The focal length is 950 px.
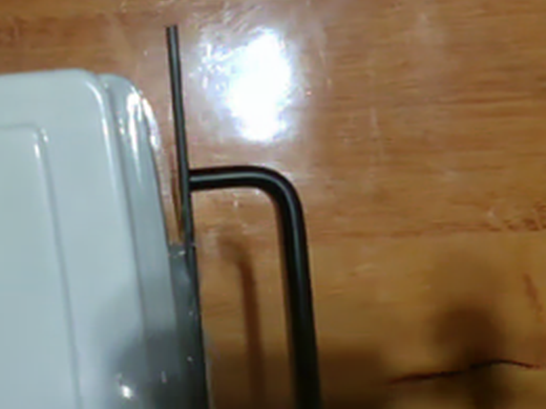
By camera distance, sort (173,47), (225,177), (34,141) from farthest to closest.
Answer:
(173,47), (225,177), (34,141)

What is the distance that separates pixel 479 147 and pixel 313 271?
0.274ft

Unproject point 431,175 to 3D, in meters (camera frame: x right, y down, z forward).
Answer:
(0.064, -0.012, 0.399)

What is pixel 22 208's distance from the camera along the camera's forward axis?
0.623 feet

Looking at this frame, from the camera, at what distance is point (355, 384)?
39.6 cm

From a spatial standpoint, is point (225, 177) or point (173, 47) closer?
point (225, 177)

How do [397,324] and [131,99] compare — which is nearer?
[131,99]

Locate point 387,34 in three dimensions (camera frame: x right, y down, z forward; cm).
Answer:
(4.6, -6.9, 39.8)

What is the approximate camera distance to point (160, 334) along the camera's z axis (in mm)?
195

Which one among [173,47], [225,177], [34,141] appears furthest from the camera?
[173,47]

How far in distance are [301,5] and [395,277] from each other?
11.8 cm

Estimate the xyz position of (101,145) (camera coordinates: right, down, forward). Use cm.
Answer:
(-3.5, -1.2, 19.2)

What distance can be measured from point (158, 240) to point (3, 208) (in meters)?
0.033

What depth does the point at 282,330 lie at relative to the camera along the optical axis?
1.296 ft

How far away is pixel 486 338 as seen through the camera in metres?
0.400

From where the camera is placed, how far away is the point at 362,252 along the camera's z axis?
0.397m

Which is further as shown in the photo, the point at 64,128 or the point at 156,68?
the point at 156,68

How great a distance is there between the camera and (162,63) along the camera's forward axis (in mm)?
392

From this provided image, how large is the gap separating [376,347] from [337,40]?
0.415 feet

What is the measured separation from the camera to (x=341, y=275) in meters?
0.396

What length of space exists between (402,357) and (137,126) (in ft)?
0.749

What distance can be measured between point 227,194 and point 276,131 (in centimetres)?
3.3

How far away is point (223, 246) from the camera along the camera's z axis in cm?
39.4
